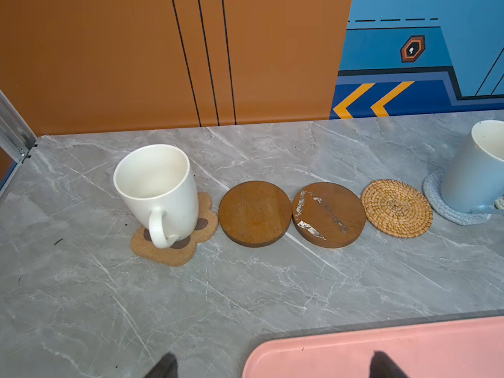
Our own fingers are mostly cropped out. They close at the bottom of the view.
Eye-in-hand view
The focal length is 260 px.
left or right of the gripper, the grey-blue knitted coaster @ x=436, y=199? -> Right
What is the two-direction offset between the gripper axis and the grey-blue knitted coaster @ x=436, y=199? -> Right by 261 mm and down by 74 mm
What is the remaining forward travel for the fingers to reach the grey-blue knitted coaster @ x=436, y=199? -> 319 mm
